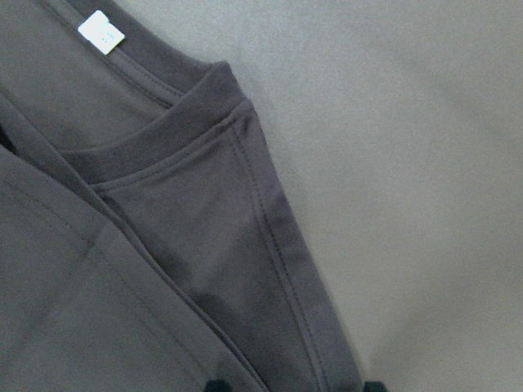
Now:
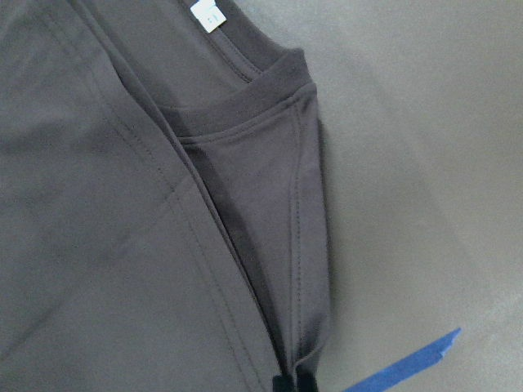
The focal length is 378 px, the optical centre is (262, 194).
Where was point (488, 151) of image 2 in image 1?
out of view
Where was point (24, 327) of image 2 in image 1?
out of view
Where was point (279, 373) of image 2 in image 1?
out of view
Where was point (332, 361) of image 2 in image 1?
out of view
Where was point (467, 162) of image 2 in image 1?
out of view
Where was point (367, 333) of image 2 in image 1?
out of view
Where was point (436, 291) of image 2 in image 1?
out of view
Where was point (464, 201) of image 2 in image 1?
out of view
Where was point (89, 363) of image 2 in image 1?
out of view
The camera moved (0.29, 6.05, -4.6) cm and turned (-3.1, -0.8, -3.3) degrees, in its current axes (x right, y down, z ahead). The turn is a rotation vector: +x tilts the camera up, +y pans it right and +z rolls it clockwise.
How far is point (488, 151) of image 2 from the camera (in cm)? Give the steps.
In image 1: out of view, so can't triangulate
Estimated depth: about 18.6 cm
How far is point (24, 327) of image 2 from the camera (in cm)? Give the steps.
In image 1: out of view, so can't triangulate
Estimated depth: about 23.1 cm
